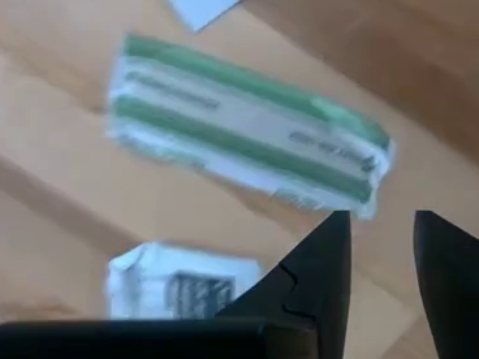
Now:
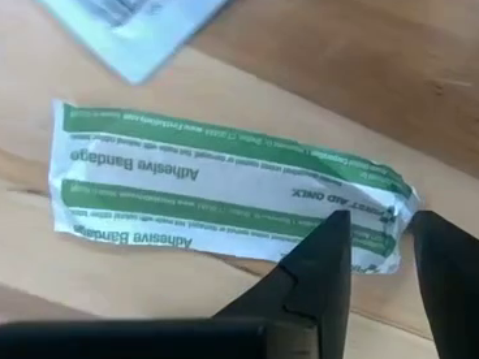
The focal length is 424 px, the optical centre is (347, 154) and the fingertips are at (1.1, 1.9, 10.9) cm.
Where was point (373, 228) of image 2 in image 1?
[355, 176]
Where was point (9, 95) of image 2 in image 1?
[93, 24]
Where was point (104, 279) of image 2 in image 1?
[128, 188]
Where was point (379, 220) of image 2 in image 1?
[360, 169]
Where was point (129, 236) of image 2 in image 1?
[158, 149]
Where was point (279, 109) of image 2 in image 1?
[297, 65]
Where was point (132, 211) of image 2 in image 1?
[165, 128]
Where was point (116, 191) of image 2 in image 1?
[157, 111]
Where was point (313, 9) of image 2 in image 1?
out of view
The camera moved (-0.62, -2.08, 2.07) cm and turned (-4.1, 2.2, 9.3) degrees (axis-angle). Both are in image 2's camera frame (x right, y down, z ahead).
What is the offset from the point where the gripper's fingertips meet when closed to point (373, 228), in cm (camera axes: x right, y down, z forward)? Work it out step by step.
Match in image 1: (355, 176)
Lens distortion: small
With the camera's turn undone = (355, 176) rotated by (4.1, -2.2, -9.3) degrees = (340, 146)
Parallax in y = 146 - 228 = -82 px
Pixels from centre = 146 - 154 = -8 px
Depth = (focal length * move down - pixels from centre * move ahead) / parallax = (424 * (-2.08) - (-8) * 2.07) / (-82) = (-881.92 - (-16.56)) / (-82) = -865.36 / (-82) = 10.6 cm
Right of the camera = (x - centre x) * depth / focal length = (373 - 347) * 10.6 / 424 = 0.6 cm
Down from the camera = (y - centre y) * depth / focal length = (228 - 154) * 10.6 / 424 = 1.8 cm
From the fingertips = (right, down, depth) - fingertips = (0.6, 1.8, 10.6) - (1.1, 1.9, 10.9) = (-0.5, -0.1, -0.3) cm
Is that point where the fingertips would close? yes
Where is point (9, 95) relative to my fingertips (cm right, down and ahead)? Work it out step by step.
Match in image 1: (93, 24)
Lens distortion: small
With the camera's turn undone = (93, 24) rotated by (4.1, -2.2, -9.3) degrees = (43, 33)
Parallax in y = 33 - 95 = -62 px
Pixels from centre = 33 - 154 = -121 px
Depth = (focal length * move down - pixels from centre * move ahead) / parallax = (424 * (-2.08) - (-121) * 2.07) / (-62) = (-881.92 - (-250.47)) / (-62) = -631.45 / (-62) = 10.2 cm
Right of the camera = (x - centre x) * depth / focal length = (9 - 347) * 10.2 / 424 = -8.1 cm
Down from the camera = (y - centre y) * depth / focal length = (95 - 154) * 10.2 / 424 = -1.4 cm
From the fingertips = (right, down, depth) - fingertips = (-8.1, -1.4, 10.2) - (1.1, 1.9, 10.9) = (-9.2, -3.3, -0.7) cm
Is that point where the fingertips would close? no
